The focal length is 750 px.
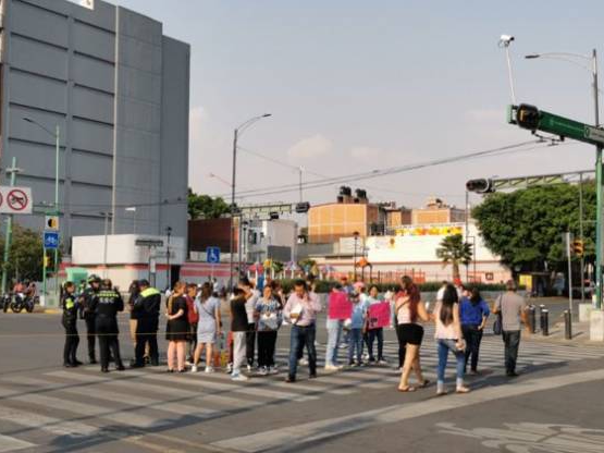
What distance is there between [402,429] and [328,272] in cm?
6742

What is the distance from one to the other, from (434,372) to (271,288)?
3684 millimetres

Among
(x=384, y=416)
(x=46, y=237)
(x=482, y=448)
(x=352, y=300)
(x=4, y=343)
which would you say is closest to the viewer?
(x=482, y=448)

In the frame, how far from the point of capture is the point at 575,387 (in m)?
12.6

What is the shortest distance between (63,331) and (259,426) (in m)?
18.3

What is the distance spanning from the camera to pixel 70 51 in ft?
238

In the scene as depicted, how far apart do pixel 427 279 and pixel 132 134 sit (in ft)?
111

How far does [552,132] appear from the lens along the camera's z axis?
847 inches

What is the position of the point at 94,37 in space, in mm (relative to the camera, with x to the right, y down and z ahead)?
(-20556, -18695, 75062)

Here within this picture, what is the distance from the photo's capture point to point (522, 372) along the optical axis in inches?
577

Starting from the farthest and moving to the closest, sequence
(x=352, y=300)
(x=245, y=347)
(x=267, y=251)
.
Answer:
(x=267, y=251) → (x=352, y=300) → (x=245, y=347)

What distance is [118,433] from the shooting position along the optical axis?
8.88m

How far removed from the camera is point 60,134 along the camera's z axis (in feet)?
233

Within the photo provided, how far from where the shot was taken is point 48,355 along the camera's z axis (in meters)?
17.8

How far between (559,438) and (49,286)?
46.8m

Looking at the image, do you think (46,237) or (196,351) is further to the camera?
(46,237)

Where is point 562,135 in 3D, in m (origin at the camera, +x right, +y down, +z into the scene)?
(7.65, -2.67, 21.81)

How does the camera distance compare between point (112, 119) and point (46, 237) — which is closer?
point (46, 237)

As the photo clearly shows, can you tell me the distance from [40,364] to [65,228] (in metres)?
57.5

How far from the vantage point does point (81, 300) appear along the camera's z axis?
18.3m

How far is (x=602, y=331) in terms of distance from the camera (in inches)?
889

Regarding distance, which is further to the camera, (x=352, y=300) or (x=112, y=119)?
(x=112, y=119)

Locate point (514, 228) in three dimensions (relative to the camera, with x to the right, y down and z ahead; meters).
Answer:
(19.41, 0.15, 68.00)
